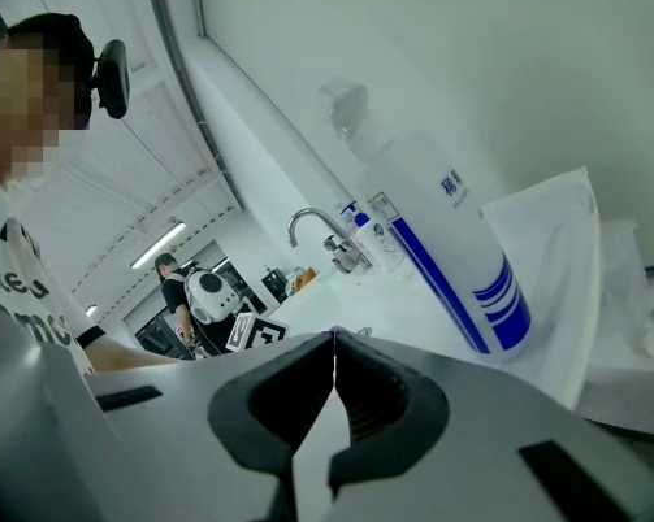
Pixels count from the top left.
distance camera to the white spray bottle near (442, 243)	10.0cm
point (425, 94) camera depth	32.0cm
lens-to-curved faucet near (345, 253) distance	53.3cm
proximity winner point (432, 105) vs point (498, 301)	point (498, 301)
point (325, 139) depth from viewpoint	70.9cm
